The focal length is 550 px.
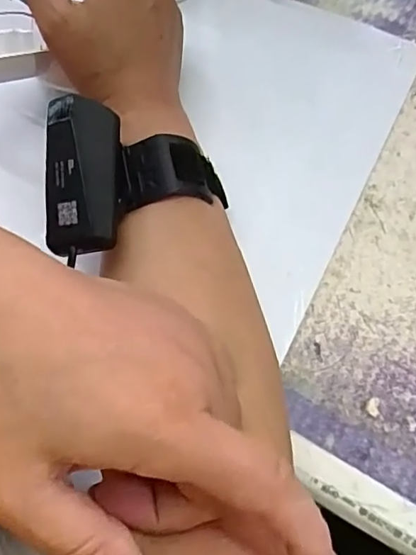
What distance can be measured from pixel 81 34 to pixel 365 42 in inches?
8.04

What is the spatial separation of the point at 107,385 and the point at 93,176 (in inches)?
4.30

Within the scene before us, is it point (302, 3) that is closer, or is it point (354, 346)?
point (354, 346)

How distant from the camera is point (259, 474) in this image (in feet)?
0.574

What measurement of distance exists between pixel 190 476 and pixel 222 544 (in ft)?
0.160

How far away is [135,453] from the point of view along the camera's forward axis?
166mm

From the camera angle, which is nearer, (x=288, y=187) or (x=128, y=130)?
(x=128, y=130)

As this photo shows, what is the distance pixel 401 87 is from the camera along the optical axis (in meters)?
0.364

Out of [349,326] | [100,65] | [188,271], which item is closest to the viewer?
[188,271]

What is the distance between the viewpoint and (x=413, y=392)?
0.298 meters

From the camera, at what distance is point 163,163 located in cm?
26.3

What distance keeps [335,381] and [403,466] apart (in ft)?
0.158

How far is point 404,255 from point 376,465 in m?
0.115

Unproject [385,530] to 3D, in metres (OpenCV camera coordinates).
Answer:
(0.081, 0.116, 0.277)

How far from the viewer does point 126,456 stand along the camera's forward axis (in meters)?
0.166

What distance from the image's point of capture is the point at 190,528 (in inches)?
8.12

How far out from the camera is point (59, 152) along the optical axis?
0.786 feet

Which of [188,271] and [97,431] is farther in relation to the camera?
[188,271]

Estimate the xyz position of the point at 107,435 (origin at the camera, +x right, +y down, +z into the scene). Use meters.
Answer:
(-0.030, 0.046, 0.163)

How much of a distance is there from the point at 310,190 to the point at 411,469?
175 millimetres

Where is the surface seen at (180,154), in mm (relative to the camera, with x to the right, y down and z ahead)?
(-14, -62, 268)

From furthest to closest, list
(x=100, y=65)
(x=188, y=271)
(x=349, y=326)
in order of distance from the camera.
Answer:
(x=349, y=326) → (x=100, y=65) → (x=188, y=271)

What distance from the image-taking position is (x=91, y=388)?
0.165 meters
